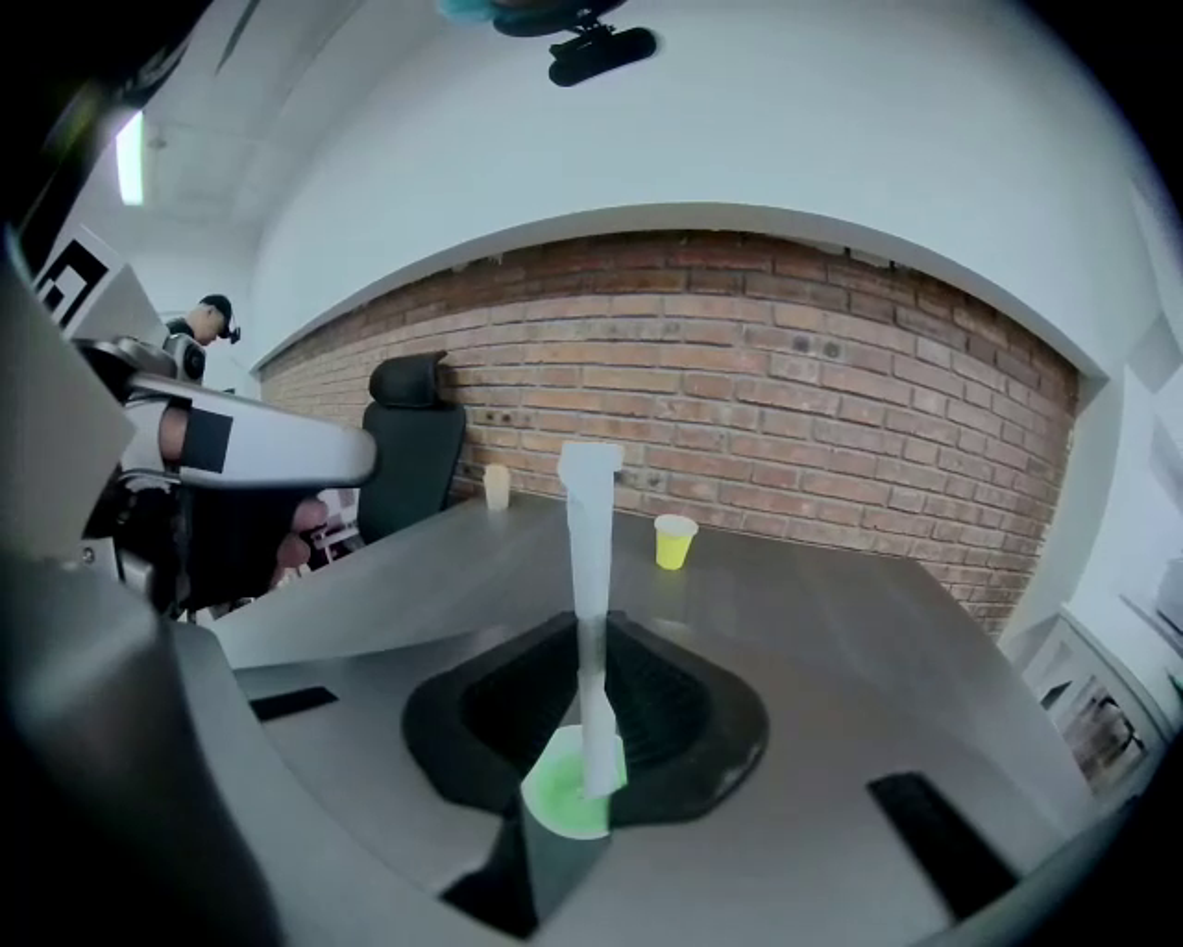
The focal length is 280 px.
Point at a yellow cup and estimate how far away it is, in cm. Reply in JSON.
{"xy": [675, 531], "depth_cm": 43.5}
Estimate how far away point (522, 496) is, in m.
0.738
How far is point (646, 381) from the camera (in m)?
0.590
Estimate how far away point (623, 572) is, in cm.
44.1
